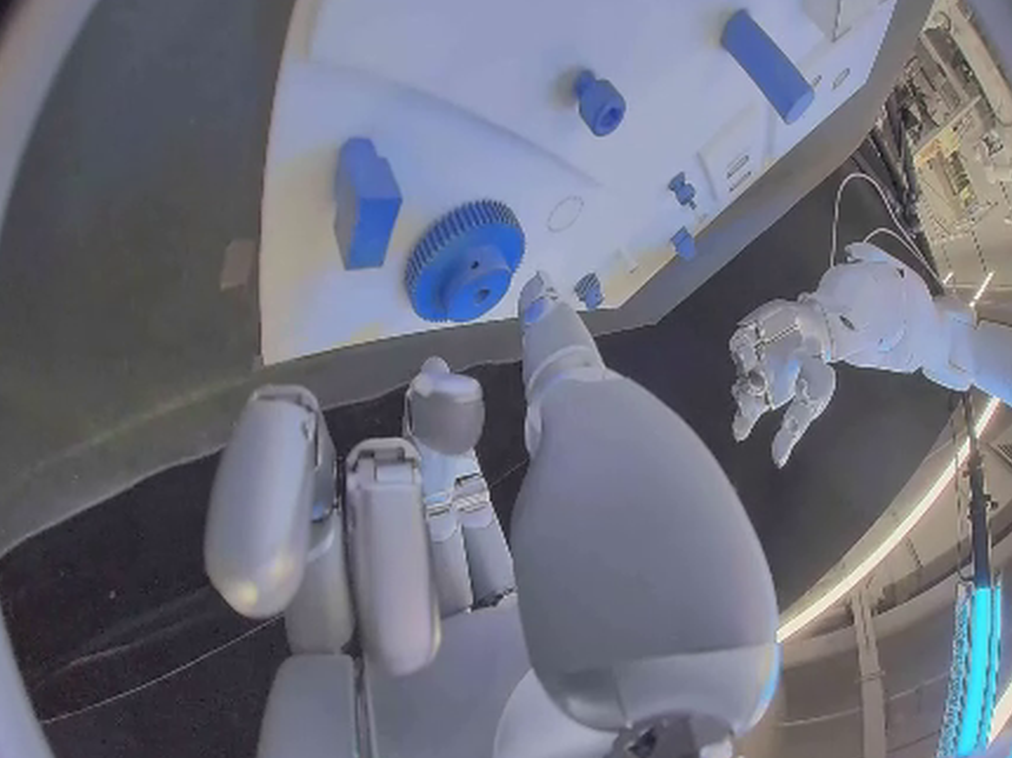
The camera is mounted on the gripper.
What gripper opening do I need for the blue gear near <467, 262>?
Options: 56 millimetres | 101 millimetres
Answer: 56 millimetres
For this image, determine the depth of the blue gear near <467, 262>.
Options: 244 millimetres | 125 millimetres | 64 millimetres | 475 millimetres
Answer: 125 millimetres
